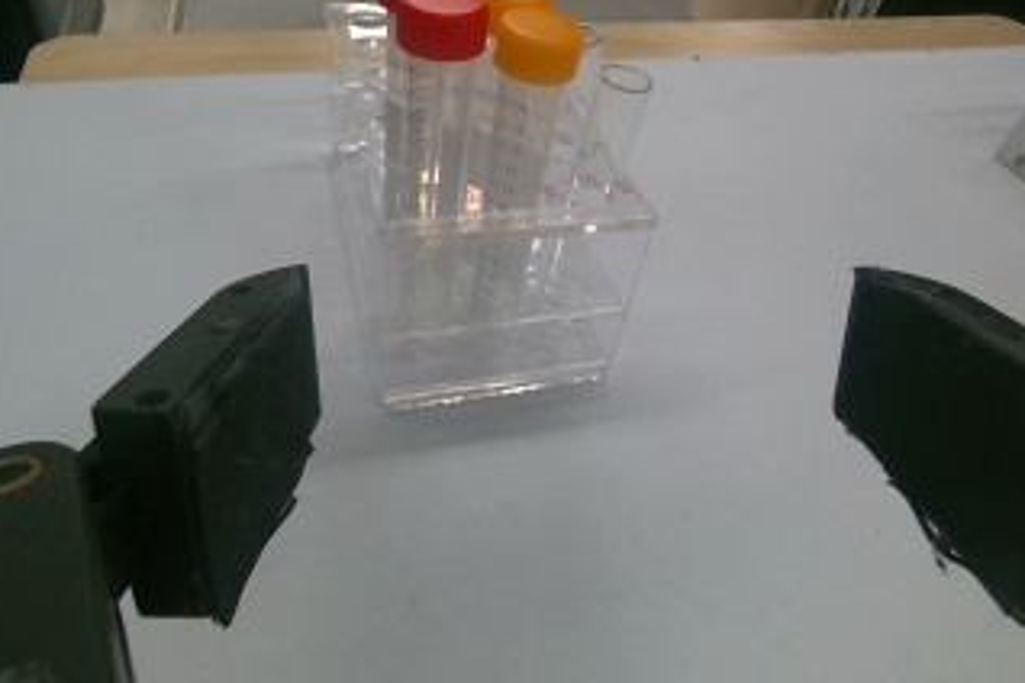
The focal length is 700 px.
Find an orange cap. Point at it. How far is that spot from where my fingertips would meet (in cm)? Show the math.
Where the fingertips would meet: at (567, 308), depth ≈ 11.2 cm
Orange cap: at (536, 56), depth ≈ 16.2 cm
Ahead = object depth - fingertip depth = 16.2 - 11.2 = 5.0 cm
Right of the fingertips ≈ -0.2 cm
Down from the fingertips ≈ -5.8 cm
Straight-line distance = sqrt(ahead^2 + right^2 + down^2) = sqrt(5.0^2 + (-0.2)^2 + (-5.8)^2) = 7.7 cm
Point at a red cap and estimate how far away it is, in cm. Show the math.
Pixel: (443, 11)
Edges: (398, 20), (485, 20)
Size in the image = 485 - 398 = 87 px
True size ≈ 2.0 cm
Distance from the camera = focal length * true size / size in the image = 700 * 2.0 / 87 = 16.1 cm
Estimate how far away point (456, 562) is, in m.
0.19
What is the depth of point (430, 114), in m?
0.17
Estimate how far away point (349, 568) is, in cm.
18.8
